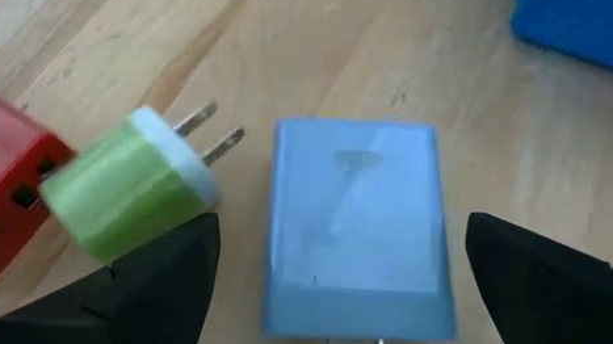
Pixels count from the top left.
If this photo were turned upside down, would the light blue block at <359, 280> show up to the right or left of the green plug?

left

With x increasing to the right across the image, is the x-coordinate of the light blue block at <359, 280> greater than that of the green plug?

yes

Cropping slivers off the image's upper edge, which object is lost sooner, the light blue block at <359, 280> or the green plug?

the green plug

